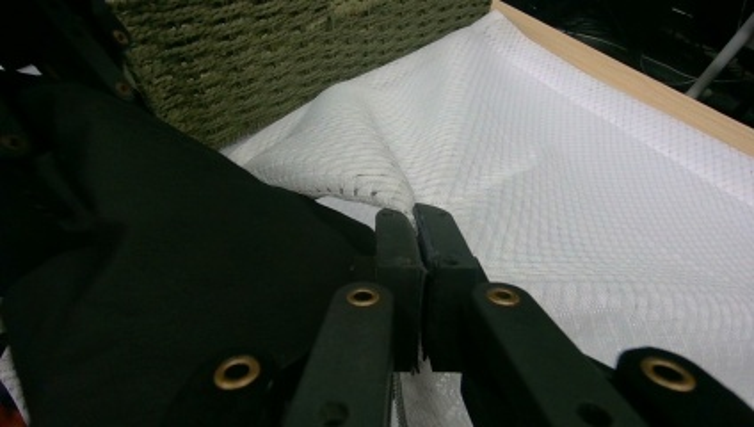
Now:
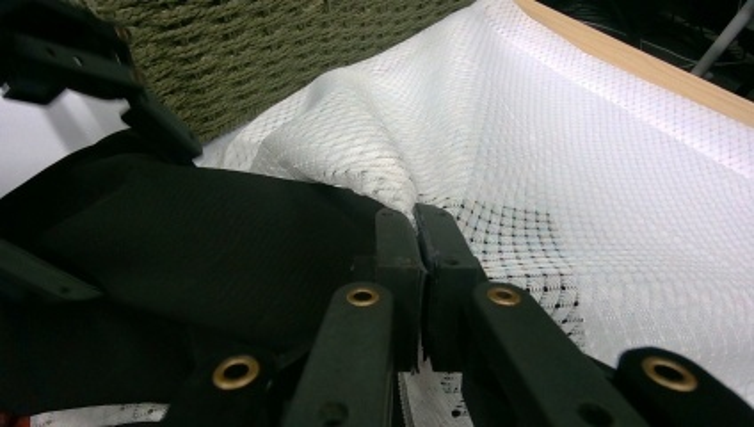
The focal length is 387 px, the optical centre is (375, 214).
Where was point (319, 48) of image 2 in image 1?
[321, 64]
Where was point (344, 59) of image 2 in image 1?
[345, 75]
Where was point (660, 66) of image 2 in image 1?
[657, 86]
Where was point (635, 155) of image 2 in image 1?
[631, 175]
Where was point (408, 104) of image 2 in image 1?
[407, 120]
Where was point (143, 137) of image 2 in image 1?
moved
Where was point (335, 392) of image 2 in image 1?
on the gripper
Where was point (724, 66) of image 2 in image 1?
[723, 84]
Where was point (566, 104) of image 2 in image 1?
[563, 122]
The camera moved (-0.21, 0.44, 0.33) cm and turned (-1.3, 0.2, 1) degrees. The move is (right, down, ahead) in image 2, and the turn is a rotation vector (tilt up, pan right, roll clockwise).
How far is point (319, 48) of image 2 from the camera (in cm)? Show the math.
Same point in image 1: (321, 64)
Lens distortion: small
Corrected for the turn = (321, 64) rotated by (1.3, -0.2, -1) degrees = (316, 55)
Parallax in y = 55 - 48 = 7 px, too small to triangulate
Estimated depth ≈ 31.7 cm
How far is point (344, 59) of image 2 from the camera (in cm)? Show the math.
Same point in image 1: (345, 75)
Lens distortion: small
Corrected for the turn = (345, 75) rotated by (1.3, -0.2, -1) degrees = (341, 66)
Parallax in y = 66 - 59 = 7 px, too small to triangulate
Estimated depth ≈ 34.2 cm
